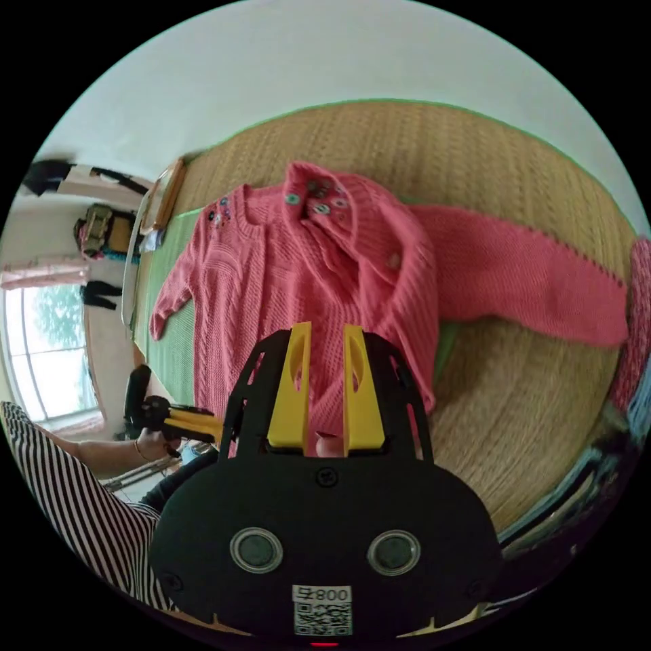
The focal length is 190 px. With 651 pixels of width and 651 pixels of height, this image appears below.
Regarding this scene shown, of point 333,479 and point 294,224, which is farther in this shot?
point 294,224

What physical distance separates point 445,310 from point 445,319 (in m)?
0.013

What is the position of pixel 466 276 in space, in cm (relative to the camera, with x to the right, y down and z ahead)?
(17.5, -7.0, 19.9)

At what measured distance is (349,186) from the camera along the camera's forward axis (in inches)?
8.13

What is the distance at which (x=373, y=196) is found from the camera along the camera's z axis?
0.664 ft

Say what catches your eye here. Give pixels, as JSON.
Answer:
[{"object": "straw mat", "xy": [542, 183]}, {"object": "flowered collar", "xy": [319, 200]}, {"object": "mauve-pink cable-knit long sleeve", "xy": [298, 285]}, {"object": "green mat", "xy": [169, 352]}, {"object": "window", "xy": [47, 352]}]

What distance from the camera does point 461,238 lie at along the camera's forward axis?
19.7 cm

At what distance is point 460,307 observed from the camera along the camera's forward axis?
0.207m

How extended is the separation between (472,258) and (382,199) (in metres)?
0.137

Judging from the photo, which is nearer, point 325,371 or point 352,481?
point 352,481

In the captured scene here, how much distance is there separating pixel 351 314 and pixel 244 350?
236 millimetres

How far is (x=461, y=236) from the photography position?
19.7 cm

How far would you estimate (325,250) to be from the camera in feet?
0.869

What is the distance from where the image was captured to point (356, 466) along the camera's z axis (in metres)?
0.048

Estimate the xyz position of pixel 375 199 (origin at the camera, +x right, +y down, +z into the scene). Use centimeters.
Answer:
(5.9, -16.6, 20.2)

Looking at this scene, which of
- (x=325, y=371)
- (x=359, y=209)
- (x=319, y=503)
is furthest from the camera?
(x=325, y=371)

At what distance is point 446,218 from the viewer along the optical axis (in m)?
0.203

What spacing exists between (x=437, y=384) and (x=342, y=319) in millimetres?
163
